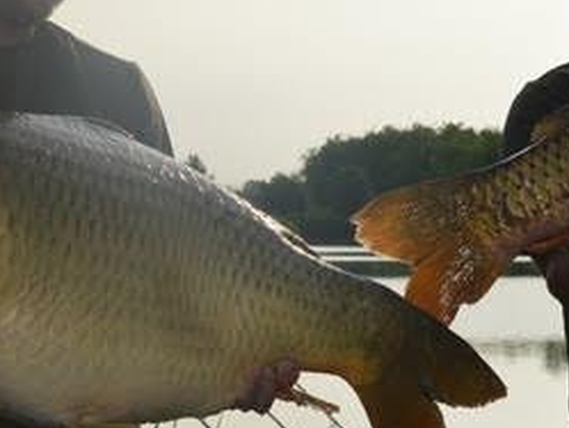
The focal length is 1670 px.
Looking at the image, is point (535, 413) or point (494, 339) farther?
point (494, 339)

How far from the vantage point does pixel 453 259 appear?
218cm

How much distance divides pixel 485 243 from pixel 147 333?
0.65 metres

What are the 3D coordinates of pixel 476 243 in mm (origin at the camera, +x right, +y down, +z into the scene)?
(252, 39, 2193)

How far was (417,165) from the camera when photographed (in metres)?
32.9

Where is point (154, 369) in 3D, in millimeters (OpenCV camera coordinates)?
(-128, 153, 1683)

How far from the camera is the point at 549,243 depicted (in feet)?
7.27

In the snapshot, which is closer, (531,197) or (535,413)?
(531,197)

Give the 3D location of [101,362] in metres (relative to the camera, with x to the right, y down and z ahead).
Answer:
(-0.18, 0.14, 1.66)

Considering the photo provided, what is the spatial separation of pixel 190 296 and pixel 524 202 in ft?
2.14

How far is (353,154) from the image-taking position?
102ft

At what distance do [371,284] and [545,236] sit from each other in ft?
1.58

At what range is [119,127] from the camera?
1.98 meters

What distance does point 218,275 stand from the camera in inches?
68.5

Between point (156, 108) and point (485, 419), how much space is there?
10.3 meters

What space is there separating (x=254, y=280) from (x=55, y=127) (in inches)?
10.3

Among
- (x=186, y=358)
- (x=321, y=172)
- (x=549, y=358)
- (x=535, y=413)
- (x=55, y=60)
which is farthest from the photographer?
(x=321, y=172)

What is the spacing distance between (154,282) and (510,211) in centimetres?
67

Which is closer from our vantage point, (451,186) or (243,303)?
(243,303)

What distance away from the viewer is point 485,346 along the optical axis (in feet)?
53.9

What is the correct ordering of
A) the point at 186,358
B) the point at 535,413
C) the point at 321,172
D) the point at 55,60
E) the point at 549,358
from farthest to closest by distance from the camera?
1. the point at 321,172
2. the point at 549,358
3. the point at 535,413
4. the point at 55,60
5. the point at 186,358

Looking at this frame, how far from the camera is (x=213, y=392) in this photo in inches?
67.9

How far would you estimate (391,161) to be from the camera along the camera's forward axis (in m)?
33.9
